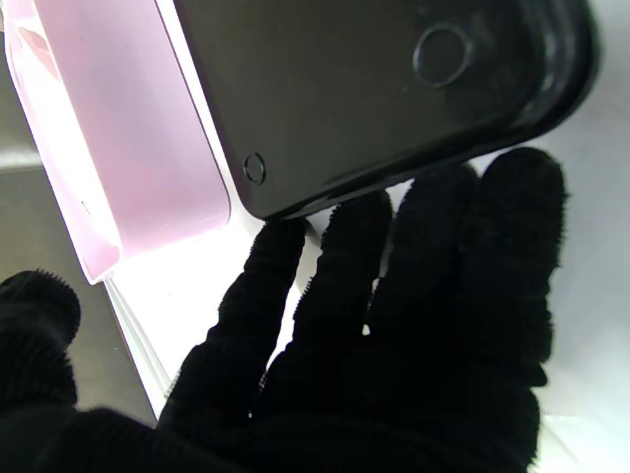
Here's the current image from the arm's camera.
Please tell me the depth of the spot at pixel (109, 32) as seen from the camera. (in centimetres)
16.4 centimetres

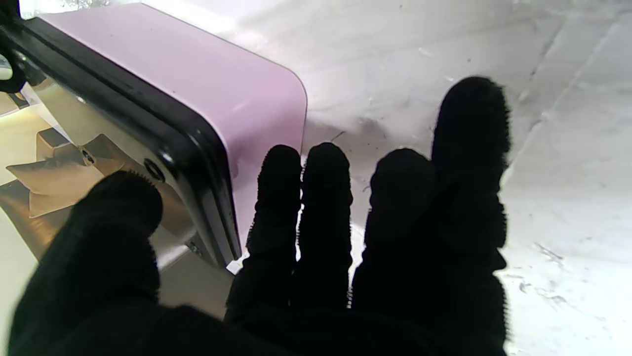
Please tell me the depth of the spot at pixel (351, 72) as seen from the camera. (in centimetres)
12.5 centimetres

